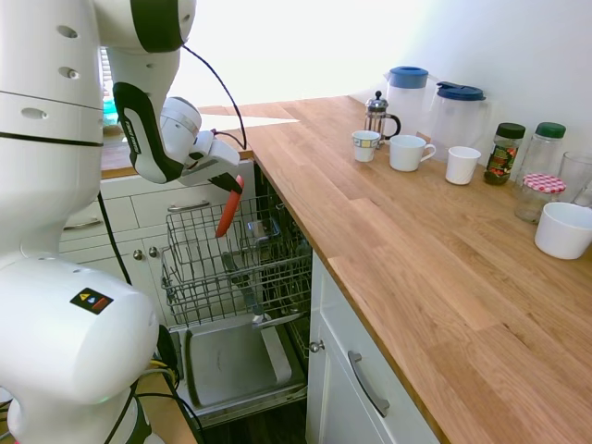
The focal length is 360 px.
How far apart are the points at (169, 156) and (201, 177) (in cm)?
24.2
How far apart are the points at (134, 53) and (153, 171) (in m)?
0.24
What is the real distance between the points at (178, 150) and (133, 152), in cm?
8.1
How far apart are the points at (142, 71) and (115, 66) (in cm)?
4.1
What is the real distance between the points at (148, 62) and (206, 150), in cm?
30.6
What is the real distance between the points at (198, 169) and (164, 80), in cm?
36.3
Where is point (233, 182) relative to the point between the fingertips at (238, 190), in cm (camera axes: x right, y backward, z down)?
-0.8, 2.9, -1.7
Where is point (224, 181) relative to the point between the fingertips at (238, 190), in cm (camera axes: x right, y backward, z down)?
-2.8, 5.2, -1.7
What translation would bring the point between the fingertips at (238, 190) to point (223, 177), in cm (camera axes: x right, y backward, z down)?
-2.7, 6.8, -2.7
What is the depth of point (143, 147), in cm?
62.4
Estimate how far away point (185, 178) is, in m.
0.93
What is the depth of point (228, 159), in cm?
83.4
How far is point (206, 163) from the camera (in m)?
0.86
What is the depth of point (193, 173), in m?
0.90
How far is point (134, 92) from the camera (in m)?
0.52
